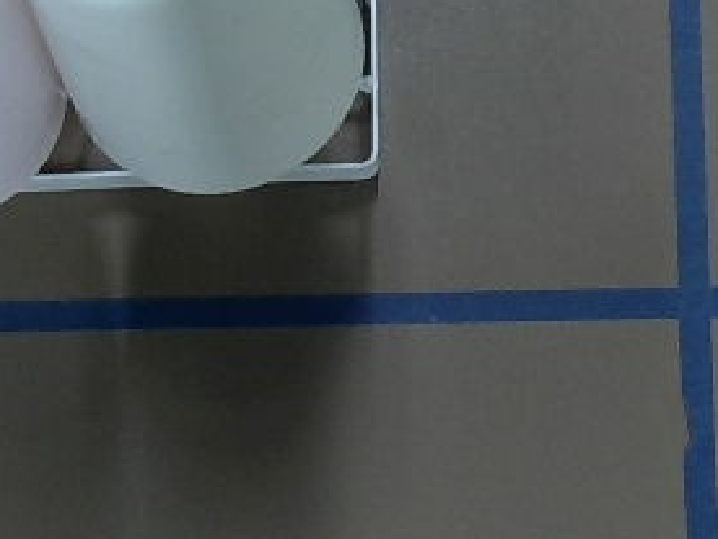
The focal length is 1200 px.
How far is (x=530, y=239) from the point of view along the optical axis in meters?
0.379

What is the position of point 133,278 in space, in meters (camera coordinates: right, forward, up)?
(-0.072, 0.382, -0.003)

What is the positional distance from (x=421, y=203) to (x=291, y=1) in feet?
0.458

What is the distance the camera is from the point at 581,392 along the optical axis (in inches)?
14.57

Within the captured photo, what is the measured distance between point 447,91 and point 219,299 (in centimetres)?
9.8

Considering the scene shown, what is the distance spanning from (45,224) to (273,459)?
105mm

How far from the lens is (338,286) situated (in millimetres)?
379

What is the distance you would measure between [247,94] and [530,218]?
0.471ft

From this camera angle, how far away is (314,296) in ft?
1.243

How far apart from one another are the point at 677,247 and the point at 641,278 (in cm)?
1.5

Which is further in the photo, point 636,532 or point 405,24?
point 405,24

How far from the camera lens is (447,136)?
0.385 metres

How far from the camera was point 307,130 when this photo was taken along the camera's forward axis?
28.7cm

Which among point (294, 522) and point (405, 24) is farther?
point (405, 24)

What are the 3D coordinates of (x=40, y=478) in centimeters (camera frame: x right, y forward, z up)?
(-10.0, 37.3, -6.5)

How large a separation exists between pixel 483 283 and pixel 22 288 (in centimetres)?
14.7

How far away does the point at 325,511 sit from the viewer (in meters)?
0.368

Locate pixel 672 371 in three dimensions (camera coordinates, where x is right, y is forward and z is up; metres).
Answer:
(0.097, 0.370, -0.032)

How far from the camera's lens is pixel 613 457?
0.366 meters

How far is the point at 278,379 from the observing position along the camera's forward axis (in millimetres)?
375
